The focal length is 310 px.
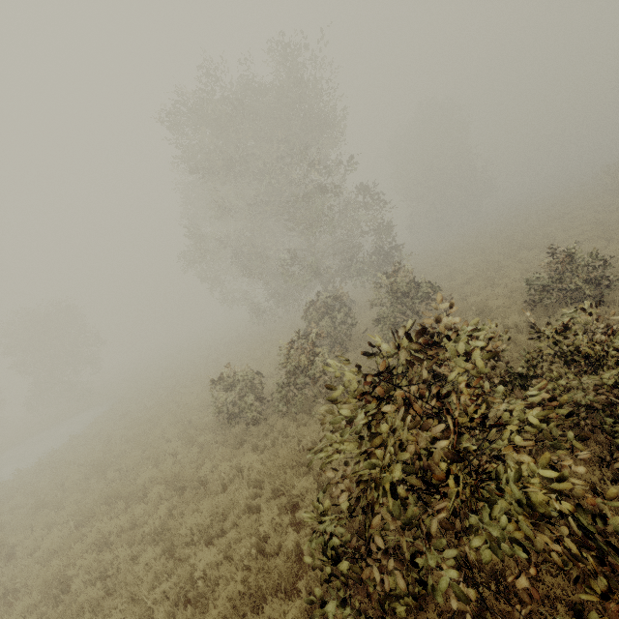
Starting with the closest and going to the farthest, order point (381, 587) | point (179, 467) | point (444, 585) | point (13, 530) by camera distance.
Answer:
1. point (444, 585)
2. point (381, 587)
3. point (179, 467)
4. point (13, 530)

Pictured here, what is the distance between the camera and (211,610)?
468 centimetres

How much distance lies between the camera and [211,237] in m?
20.6

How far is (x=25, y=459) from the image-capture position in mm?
21594

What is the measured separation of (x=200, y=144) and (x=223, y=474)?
17954 millimetres

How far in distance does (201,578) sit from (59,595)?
4.19 metres

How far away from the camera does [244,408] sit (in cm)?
1030

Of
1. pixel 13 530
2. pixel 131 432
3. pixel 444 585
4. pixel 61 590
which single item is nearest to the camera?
pixel 444 585

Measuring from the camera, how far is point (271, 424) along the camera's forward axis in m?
10.3

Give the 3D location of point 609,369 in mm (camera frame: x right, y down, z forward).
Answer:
(4154, 836, 4281)

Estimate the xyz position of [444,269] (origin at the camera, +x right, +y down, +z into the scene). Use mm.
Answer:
(9250, -2752, 21219)

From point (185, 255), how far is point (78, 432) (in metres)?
15.8

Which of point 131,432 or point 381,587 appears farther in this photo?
point 131,432

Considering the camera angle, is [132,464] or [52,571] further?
[132,464]

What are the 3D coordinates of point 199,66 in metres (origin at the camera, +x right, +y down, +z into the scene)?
(-6.46, -14.32, 18.22)

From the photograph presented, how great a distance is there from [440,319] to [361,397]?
1779mm

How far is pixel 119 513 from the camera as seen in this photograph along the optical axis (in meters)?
9.08

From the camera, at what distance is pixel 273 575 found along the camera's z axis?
16.5 feet

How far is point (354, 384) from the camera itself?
3.64 meters

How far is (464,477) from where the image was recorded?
307 centimetres

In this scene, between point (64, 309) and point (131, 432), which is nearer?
point (131, 432)
